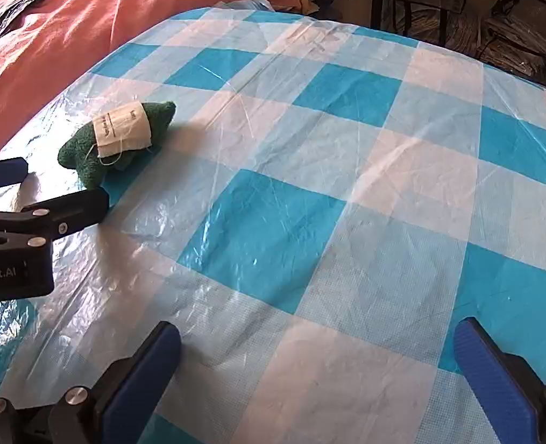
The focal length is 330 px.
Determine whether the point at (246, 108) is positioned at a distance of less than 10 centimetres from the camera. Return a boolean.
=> False
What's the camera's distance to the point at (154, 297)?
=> 12.5 centimetres
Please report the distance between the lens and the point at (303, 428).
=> 9.1 centimetres
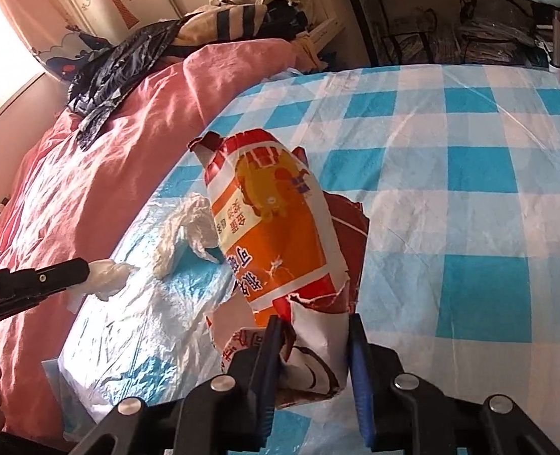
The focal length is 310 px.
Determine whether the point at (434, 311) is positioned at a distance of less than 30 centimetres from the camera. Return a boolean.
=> True
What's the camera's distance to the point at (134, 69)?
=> 67.8 centimetres
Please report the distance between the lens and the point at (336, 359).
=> 9.6 centimetres
